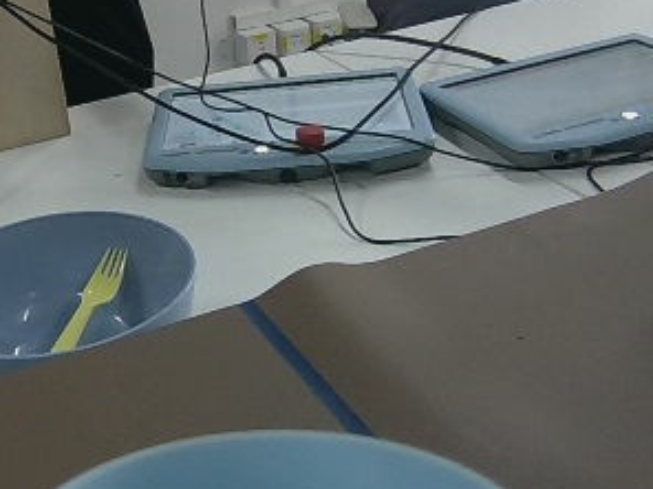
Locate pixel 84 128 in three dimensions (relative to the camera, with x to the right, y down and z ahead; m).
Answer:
(-0.281, -0.135, 1.173)

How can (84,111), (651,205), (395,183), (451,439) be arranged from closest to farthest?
(451,439) < (651,205) < (395,183) < (84,111)

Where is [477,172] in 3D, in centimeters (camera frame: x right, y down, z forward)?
(14.5, -7.0, 102.4)

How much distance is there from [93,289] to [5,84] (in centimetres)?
44.1

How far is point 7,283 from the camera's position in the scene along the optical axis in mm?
740

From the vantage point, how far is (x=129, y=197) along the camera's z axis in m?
1.010

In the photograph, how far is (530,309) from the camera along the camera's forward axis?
62.3 centimetres

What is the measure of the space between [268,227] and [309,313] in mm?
331

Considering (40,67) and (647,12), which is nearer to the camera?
(40,67)

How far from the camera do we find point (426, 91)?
1140mm

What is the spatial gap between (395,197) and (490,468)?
0.503m

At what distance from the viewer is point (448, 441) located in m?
0.521

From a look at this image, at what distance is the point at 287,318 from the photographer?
618mm

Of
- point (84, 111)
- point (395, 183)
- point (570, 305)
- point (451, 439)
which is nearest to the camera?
point (451, 439)

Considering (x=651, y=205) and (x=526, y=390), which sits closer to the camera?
(x=526, y=390)

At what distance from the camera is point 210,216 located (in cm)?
96.5

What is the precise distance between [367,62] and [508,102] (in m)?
0.239

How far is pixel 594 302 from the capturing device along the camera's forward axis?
62.5 centimetres

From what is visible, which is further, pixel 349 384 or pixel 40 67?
pixel 40 67

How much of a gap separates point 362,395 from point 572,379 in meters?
0.110

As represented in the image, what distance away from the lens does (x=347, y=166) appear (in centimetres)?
102.3

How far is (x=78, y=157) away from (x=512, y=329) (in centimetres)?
64.1

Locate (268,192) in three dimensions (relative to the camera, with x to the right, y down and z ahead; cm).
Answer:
(-5.7, -5.1, 100.6)
